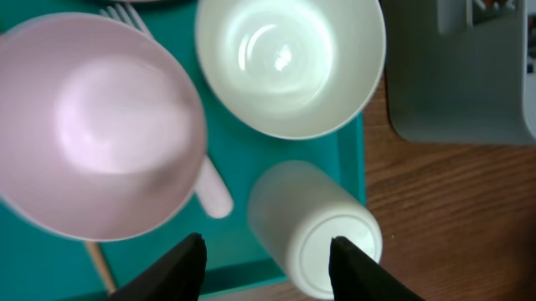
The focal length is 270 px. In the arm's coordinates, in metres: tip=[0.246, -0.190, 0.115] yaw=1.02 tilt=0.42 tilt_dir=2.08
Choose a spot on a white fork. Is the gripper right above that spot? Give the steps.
White fork: at (213, 193)
Spot straight below the gripper: (234, 179)
Error right in the image ≈ -0.016 m
Error up in the image ≈ -0.009 m
Image right, in the arm's axes = (cos(yaw), sin(yaw)) = (cos(1.02), sin(1.02)) = (0.523, 0.852)
Image up, in the arm's axes = (-sin(yaw), cos(yaw)) = (-0.852, 0.523)
Move = error right · image right + error up · image up = -0.016 · (0.523, 0.852) + (-0.009) · (-0.852, 0.523) = (-0.001, -0.018) m
Target = tip + move = (0.246, -0.190) + (-0.001, -0.018) = (0.245, -0.208) m
Distance to move = √((-0.001)² + (-0.018)²) = 0.018 m
Lined up (within 0.02 m)? 0.018 < 0.02, so yes
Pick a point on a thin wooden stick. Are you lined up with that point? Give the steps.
Thin wooden stick: at (106, 274)
Spot straight below the gripper: (234, 179)
Error right in the image ≈ -0.094 m
Error up in the image ≈ -0.068 m
Image right, in the arm's axes = (cos(yaw), sin(yaw)) = (cos(1.02), sin(1.02)) = (0.523, 0.852)
Image up, in the arm's axes = (-sin(yaw), cos(yaw)) = (-0.852, 0.523)
Move = error right · image right + error up · image up = -0.094 · (0.523, 0.852) + (-0.068) · (-0.852, 0.523) = (0.009, -0.116) m
Target = tip + move = (0.246, -0.190) + (0.009, -0.116) = (0.255, -0.306) m
Distance to move = √(0.009² + (-0.116)²) = 0.116 m
Lined up (within 0.02 m)? 0.116 ≥ 0.02, so no
